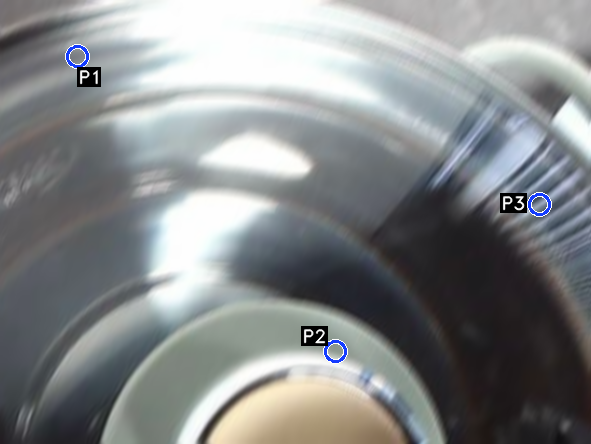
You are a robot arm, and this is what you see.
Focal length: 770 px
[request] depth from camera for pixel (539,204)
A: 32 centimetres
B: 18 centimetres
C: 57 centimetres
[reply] B
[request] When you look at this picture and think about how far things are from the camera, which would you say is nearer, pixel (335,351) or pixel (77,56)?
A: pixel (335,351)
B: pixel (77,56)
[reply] A
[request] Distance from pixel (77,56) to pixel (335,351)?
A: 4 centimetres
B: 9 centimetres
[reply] B
